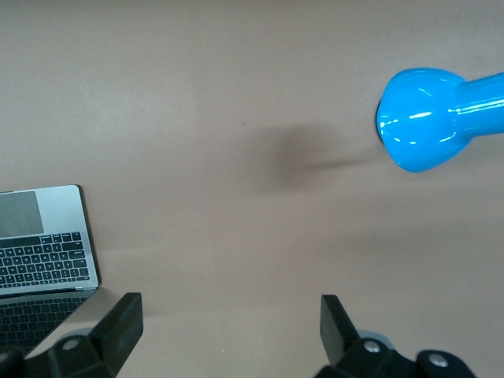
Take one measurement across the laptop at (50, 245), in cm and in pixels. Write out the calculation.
Physical size: about 26.2 cm
Endpoints: (50, 187), (50, 333)
Size in the image = 333 - 187 = 146 px
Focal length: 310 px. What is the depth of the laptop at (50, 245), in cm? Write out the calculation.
Distance = focal length * physical size / size in the image = 310 * 26.2 / 146 = 55.6 cm
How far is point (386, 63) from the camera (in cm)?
53.8
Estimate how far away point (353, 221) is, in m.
0.59
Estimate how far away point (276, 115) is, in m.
0.56
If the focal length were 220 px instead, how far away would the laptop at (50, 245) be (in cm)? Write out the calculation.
Distance = focal length * physical size / size in the image = 220 * 26.2 / 146 = 39.5 cm
